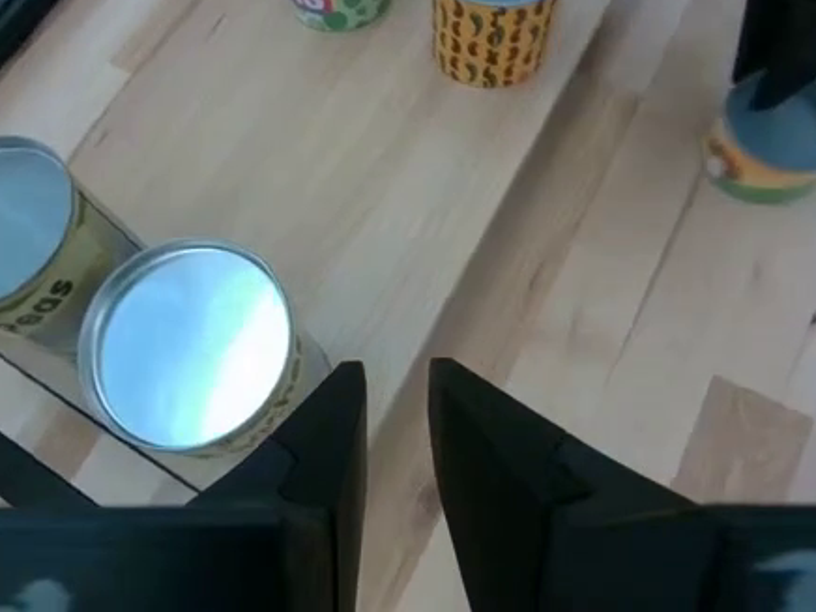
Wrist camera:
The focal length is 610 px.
A gripper closing on the silver lid located at x=186, y=339 needs an opening of about 7 centimetres.
